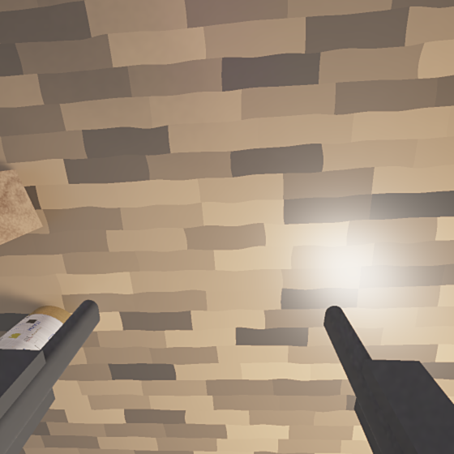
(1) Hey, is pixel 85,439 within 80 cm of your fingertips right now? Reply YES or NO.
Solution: YES
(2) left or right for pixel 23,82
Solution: Going by the photo, left.
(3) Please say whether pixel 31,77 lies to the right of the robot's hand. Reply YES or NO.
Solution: NO
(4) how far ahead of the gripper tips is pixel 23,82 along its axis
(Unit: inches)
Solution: 5.4 in or so.
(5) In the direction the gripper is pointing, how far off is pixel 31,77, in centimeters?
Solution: 13.7 cm from the fingertips.
